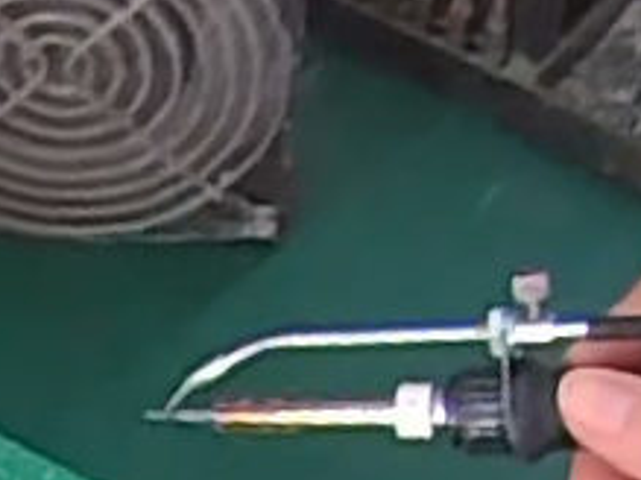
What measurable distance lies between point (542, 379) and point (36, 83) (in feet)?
0.51

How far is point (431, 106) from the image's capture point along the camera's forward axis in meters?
0.55

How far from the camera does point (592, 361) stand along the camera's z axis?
398 millimetres

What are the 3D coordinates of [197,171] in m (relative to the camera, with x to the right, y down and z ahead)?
(-0.032, -0.018, 0.500)

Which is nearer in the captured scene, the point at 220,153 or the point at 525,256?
the point at 220,153

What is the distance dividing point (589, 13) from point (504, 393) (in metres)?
0.21

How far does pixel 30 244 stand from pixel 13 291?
1.8 centimetres

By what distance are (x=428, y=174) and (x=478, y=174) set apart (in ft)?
0.05

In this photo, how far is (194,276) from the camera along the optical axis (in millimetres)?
527

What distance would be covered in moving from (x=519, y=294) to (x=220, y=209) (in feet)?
0.44

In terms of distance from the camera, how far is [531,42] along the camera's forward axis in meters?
0.55

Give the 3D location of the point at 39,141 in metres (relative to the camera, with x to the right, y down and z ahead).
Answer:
(-0.072, -0.025, 0.492)

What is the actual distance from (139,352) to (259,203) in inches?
2.63

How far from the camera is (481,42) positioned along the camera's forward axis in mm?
551

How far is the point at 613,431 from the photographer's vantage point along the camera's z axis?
0.38 meters

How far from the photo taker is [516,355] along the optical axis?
401mm

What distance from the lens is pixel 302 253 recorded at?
22.43 inches

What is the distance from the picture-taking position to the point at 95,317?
21.09 inches

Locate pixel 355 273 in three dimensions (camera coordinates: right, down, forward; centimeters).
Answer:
(1.0, 1.0, 56.3)

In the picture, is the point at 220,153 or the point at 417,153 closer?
the point at 220,153
